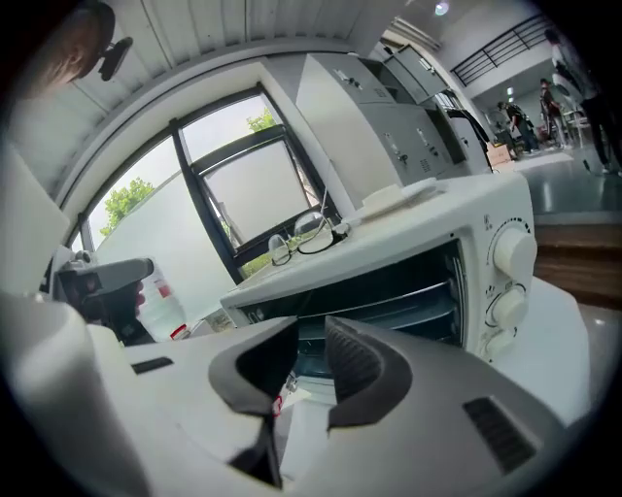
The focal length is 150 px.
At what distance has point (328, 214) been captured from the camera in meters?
1.180

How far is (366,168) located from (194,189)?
1.190 meters

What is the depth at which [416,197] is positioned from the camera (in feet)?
0.431

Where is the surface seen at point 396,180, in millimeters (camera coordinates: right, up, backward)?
(361, 278, -537)

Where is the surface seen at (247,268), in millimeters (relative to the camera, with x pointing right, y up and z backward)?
(-509, -182, -1129)

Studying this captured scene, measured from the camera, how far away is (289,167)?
1.267m

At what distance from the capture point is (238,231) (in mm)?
1230

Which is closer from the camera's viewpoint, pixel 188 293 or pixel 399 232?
pixel 399 232

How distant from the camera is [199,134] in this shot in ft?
3.184

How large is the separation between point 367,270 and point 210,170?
4.586 feet

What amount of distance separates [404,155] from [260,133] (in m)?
1.133

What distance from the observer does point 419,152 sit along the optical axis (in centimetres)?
54.3

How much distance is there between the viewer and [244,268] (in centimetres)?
111.4

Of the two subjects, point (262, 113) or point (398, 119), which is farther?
point (262, 113)

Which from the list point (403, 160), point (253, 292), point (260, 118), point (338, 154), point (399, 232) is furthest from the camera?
point (260, 118)

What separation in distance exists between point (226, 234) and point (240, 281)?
1.226ft

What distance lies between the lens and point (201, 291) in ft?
3.352

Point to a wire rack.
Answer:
(409, 297)
